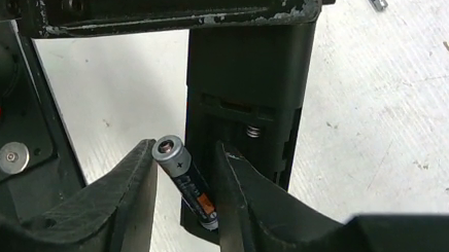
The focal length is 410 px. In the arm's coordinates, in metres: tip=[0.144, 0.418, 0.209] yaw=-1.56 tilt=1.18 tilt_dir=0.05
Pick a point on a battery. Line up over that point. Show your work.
Battery: at (170, 152)
Where the gripper would land: (184, 151)
Error right in the image ≈ -0.002 m
Error up in the image ≈ -0.004 m
Image right, in the arm's axes = (cos(yaw), sin(yaw)) = (cos(-1.56), sin(-1.56)) = (0.011, -1.000)
Image up, in the arm's axes = (-sin(yaw), cos(yaw)) = (1.000, 0.011)
Move = error right * image right + error up * image up = -0.002 * (0.011, -1.000) + (-0.004) * (1.000, 0.011) = (-0.004, 0.002) m
New position = tip + move = (0.144, 0.418) + (-0.004, 0.002) = (0.140, 0.420) m
Distance to move = sqrt((-0.004)^2 + 0.002^2) = 0.004 m
Already lined up (within 0.02 m)? 0.004 < 0.02, so yes
